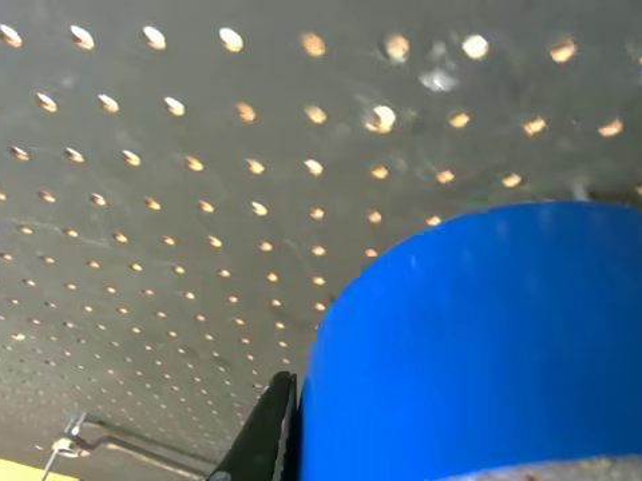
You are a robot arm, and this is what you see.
the blue tape roll at [531, 333] vs the hook at [109, 438] farther: the hook
range to the point at [35, 30]: 4in
direct distance the point at [40, 79]–the hook at [109, 438]: 13in
real distance the blue tape roll at [531, 333] to the point at [35, 30]: 5in
